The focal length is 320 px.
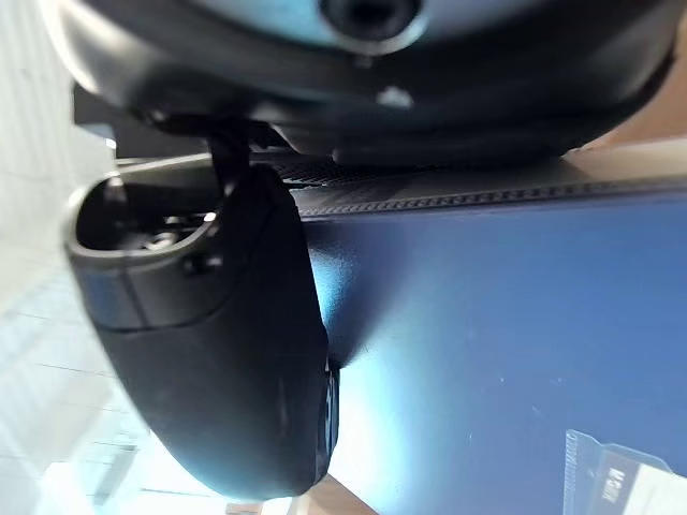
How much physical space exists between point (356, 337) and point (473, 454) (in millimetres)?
51

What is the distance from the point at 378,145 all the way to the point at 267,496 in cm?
8.9

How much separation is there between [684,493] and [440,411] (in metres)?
0.054

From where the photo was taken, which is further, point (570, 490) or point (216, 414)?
point (570, 490)

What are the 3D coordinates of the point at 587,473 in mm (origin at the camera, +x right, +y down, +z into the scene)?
(58, 51, 77)

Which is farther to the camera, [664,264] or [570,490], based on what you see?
[570,490]

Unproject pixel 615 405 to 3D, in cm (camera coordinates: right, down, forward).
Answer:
(5.3, 2.8, 6.4)

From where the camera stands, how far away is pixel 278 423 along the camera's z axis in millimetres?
72

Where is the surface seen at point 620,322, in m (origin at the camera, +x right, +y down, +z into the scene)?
(0.048, 0.010, 0.056)

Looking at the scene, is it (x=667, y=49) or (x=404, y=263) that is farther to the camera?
(x=404, y=263)

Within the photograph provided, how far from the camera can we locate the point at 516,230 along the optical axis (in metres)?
0.057

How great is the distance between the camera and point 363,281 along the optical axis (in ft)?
0.264

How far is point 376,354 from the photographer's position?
0.306ft

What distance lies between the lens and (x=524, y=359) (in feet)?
0.227

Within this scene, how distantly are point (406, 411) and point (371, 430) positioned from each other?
0.024m

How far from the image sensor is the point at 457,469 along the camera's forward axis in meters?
0.107

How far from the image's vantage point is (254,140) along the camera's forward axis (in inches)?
2.48

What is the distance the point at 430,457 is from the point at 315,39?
0.400 ft

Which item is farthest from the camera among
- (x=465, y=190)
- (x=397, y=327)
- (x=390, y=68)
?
(x=397, y=327)

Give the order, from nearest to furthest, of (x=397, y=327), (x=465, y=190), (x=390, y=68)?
1. (x=390, y=68)
2. (x=465, y=190)
3. (x=397, y=327)

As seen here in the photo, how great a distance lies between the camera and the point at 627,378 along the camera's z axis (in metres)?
0.060

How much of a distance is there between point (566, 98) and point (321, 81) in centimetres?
3.7

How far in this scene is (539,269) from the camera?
0.059 m
